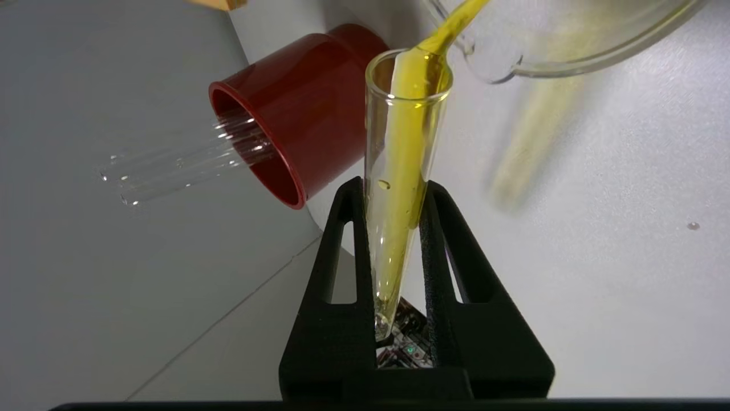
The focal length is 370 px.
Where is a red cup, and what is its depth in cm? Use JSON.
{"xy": [297, 90], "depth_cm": 18.3}
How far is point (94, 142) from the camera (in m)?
0.327
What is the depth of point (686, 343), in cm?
18.3
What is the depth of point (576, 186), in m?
0.175
